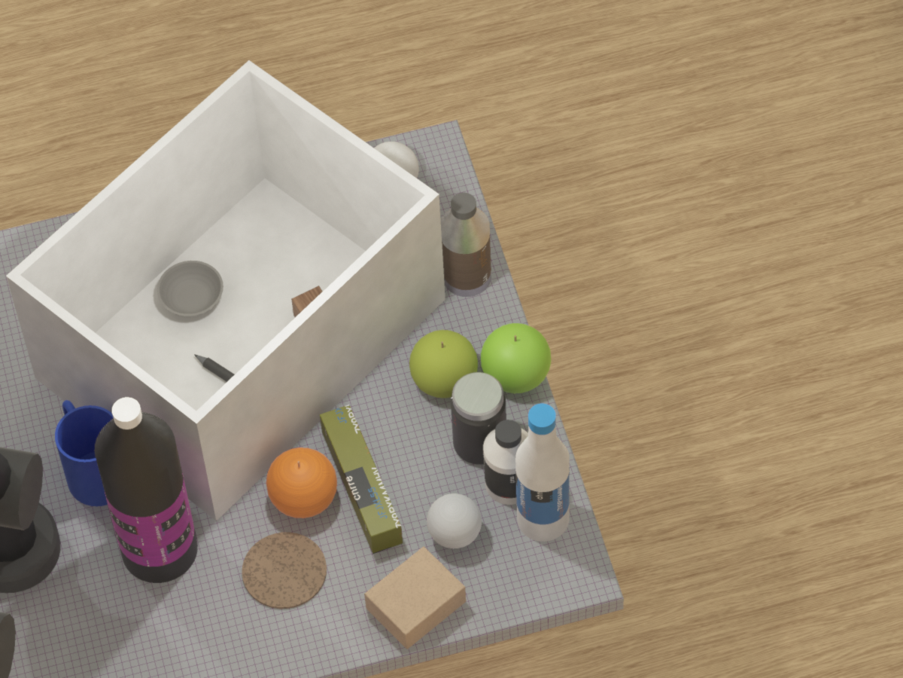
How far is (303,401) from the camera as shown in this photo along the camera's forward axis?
135.24 inches

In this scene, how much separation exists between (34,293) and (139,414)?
0.271m

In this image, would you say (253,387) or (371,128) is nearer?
(253,387)

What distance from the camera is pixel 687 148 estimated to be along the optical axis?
451.1cm

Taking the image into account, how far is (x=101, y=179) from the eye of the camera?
4514 mm

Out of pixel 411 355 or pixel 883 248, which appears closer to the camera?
pixel 411 355

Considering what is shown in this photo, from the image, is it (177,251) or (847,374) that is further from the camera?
(847,374)

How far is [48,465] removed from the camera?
348.1 centimetres

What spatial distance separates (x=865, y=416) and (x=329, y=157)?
1089mm

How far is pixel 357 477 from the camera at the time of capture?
3.410m

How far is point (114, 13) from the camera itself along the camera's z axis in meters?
4.686

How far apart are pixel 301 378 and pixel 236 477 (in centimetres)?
13.8

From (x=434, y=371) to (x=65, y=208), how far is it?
3.928 feet

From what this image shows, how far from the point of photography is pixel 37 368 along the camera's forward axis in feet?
11.532

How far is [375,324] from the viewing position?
3.468 m

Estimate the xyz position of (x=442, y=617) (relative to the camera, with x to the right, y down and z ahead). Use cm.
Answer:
(-1.0, 31.3, 334.8)

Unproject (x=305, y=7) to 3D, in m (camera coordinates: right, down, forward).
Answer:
(-0.229, -0.522, 4.681)
